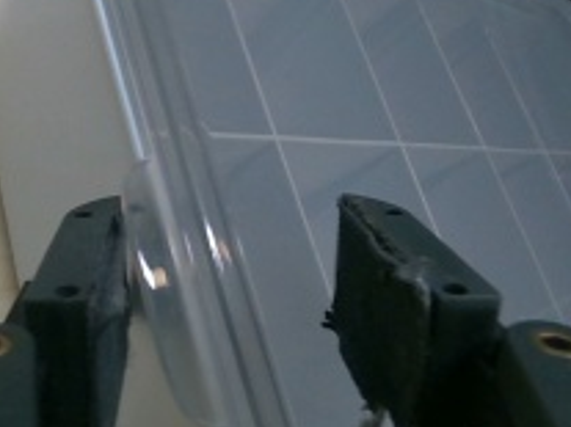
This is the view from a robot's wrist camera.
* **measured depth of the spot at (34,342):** 6.4 centimetres
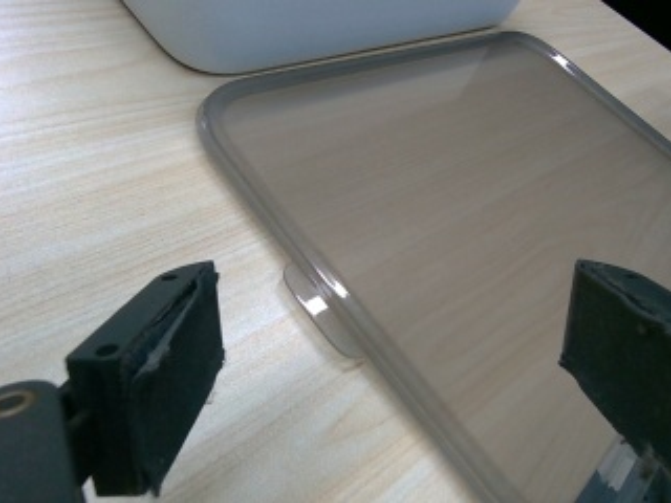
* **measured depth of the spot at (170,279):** 9.0 centimetres
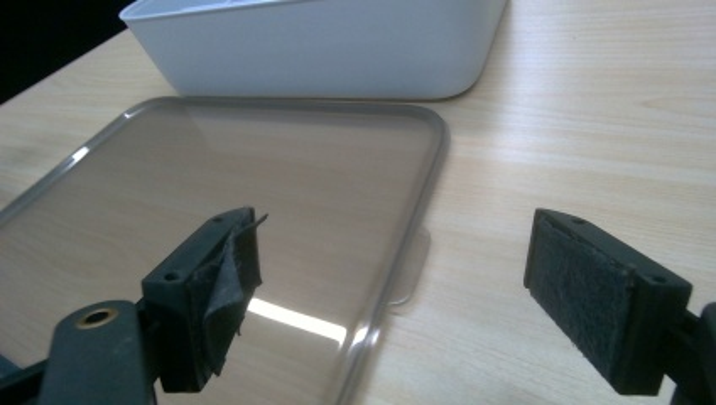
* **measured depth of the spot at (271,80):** 30.5 centimetres
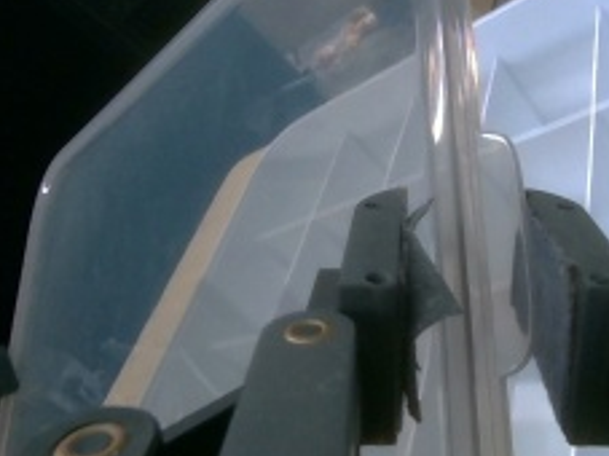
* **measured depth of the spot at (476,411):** 8.0 centimetres
